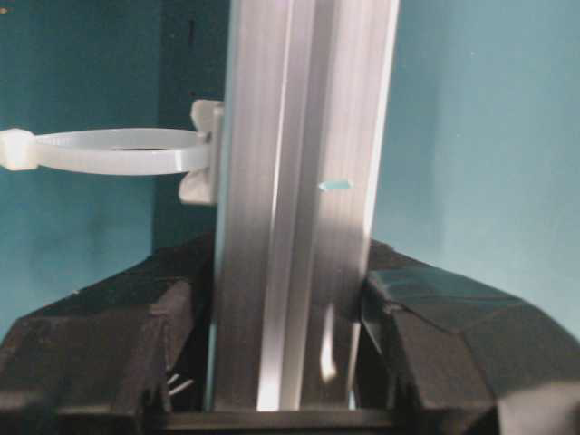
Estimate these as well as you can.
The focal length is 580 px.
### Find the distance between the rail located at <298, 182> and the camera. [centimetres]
11 cm.

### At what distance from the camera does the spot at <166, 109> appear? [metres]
0.16 m.

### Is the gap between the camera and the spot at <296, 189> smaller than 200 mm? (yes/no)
Yes.

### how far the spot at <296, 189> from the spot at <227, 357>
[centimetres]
4 cm.

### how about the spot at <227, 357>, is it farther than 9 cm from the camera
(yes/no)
Yes.

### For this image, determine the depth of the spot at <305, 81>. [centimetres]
11 cm.

